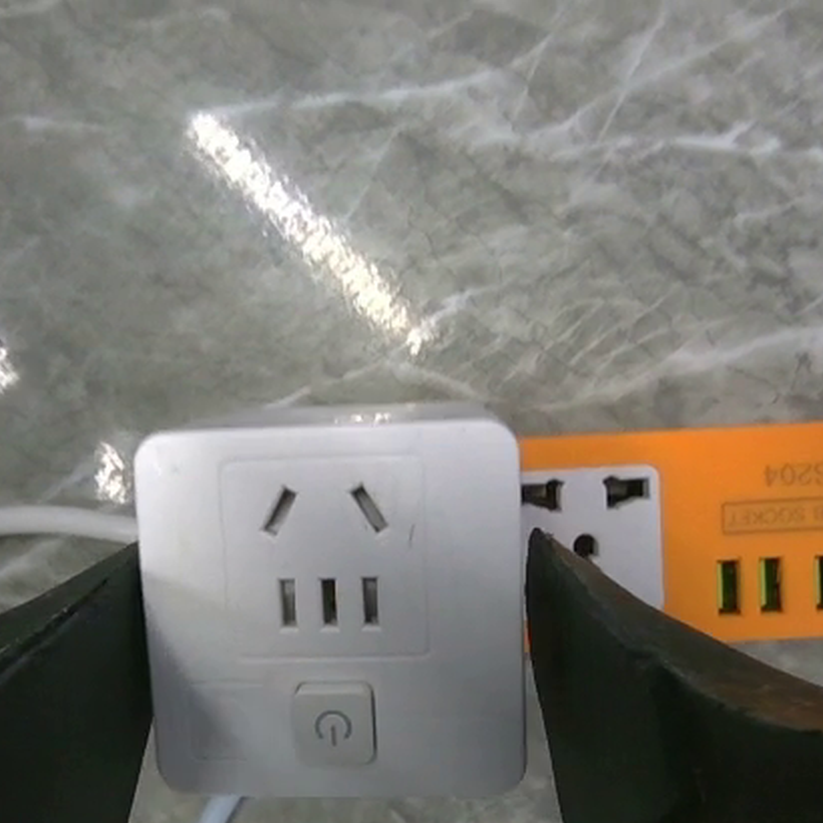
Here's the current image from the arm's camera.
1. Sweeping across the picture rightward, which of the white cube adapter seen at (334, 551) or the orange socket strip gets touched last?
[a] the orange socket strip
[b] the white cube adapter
[a]
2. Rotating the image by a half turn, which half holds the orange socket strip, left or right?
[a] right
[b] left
[b]
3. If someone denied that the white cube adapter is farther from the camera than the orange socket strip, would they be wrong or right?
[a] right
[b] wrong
[a]
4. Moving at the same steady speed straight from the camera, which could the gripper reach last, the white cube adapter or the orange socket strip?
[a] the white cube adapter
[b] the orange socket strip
[b]
